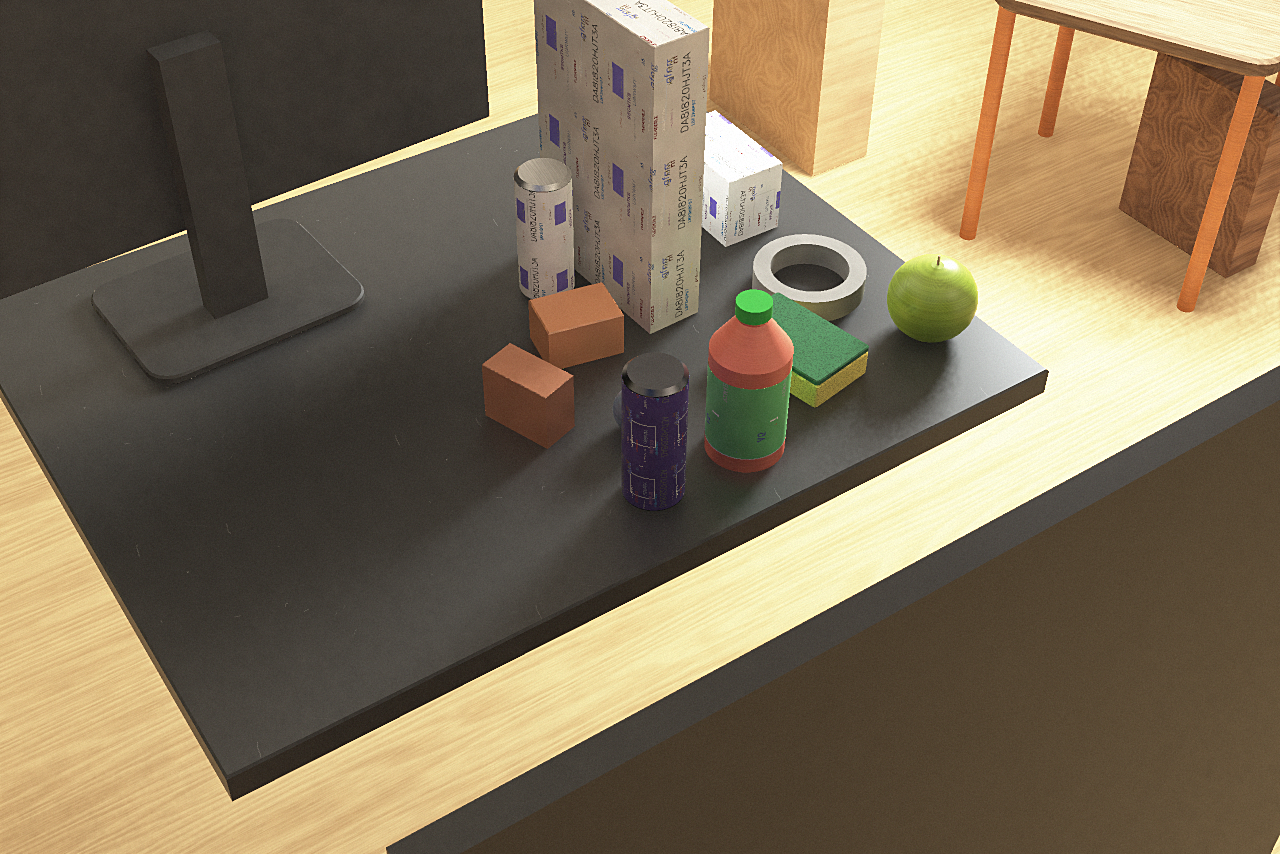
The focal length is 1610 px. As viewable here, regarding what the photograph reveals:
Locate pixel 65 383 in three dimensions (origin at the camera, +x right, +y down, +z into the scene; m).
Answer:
(-0.517, -0.039, 1.445)

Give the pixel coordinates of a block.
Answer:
(528, 395)

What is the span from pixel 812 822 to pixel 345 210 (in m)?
0.98

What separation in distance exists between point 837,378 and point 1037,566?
1.969 feet

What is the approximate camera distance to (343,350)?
1.48m

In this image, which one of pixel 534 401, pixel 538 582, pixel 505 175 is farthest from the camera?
pixel 505 175

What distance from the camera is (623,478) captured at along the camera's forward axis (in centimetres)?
132.6

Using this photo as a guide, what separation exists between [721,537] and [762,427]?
9.8 cm

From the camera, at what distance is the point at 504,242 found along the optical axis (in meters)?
1.61

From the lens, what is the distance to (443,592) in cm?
126.5

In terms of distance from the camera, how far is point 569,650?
2079mm

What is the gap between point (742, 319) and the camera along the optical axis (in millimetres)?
1284

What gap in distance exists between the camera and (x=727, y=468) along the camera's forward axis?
1369mm

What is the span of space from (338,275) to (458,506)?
0.33m

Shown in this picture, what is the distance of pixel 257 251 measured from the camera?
1484 millimetres

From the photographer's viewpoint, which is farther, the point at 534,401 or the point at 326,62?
the point at 326,62

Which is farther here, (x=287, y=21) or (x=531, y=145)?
(x=531, y=145)

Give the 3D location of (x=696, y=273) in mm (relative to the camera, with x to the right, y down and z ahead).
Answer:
(52, -143, 1493)
